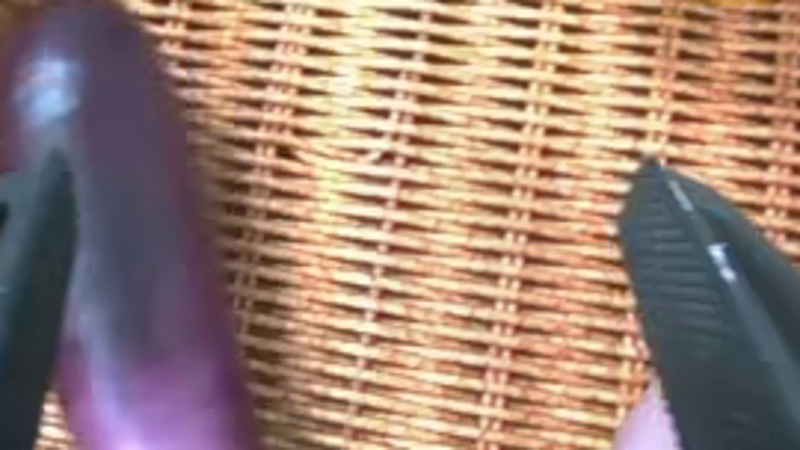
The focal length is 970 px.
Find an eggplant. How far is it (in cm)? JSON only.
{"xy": [140, 350], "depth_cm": 18.7}
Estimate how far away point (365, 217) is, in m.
0.221
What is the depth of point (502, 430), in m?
0.208
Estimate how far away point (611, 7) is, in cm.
22.8
